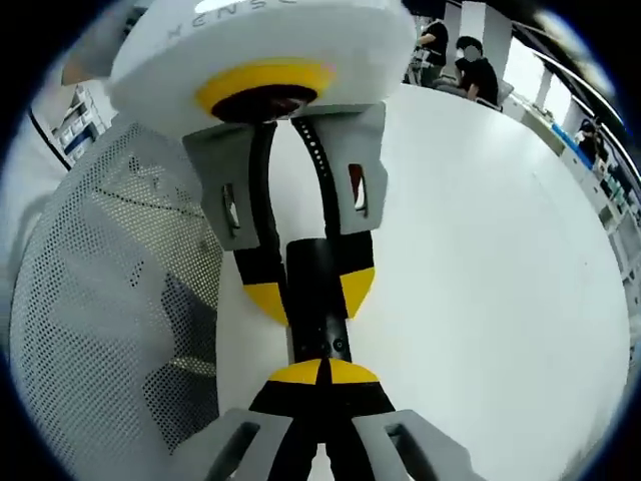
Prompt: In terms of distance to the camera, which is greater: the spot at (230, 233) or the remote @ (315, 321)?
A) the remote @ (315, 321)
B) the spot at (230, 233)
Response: A

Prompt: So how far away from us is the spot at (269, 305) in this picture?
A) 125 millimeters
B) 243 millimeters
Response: A

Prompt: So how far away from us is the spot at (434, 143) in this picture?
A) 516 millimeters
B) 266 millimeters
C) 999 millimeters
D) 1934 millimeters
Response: B

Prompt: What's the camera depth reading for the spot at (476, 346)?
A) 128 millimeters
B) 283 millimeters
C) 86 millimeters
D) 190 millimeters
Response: A

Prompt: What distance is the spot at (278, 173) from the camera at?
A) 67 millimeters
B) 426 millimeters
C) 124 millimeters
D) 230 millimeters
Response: D

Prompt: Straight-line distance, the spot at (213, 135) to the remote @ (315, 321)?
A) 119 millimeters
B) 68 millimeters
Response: A

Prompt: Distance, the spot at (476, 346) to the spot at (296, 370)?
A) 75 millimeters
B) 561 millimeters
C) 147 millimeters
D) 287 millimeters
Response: C

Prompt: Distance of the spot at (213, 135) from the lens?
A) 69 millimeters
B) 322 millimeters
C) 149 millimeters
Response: A

